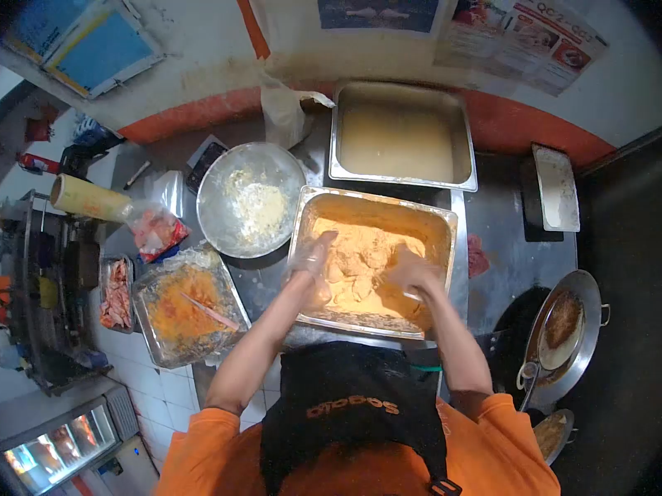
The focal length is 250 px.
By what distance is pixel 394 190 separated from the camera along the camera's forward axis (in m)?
0.621

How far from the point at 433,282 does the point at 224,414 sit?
39.0cm

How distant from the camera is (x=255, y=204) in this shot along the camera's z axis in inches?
24.50

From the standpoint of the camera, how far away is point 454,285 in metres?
0.590

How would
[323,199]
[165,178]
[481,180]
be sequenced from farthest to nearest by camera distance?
[481,180] > [165,178] > [323,199]

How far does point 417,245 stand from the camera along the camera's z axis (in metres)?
0.609

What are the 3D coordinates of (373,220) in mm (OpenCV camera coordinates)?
(102, -66, 602)

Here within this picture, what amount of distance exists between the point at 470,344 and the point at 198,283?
65.0cm

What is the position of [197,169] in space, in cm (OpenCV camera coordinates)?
(-37.8, -22.5, 62.5)

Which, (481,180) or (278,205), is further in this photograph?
(481,180)

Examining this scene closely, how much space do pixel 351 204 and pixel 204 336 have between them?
52.1cm

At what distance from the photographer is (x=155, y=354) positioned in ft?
1.919

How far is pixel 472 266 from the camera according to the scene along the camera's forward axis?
787mm

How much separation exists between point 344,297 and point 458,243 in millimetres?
330

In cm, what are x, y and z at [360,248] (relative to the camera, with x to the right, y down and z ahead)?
(6.7, 0.1, 56.9)

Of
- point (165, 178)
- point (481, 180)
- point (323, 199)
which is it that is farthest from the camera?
point (481, 180)

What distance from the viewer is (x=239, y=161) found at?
582 mm

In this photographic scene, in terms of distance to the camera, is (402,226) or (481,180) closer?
(402,226)

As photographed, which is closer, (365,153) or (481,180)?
(365,153)

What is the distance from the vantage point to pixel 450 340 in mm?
372

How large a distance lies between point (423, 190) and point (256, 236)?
0.444 meters

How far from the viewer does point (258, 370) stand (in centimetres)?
36.1

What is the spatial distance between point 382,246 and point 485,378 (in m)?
0.373
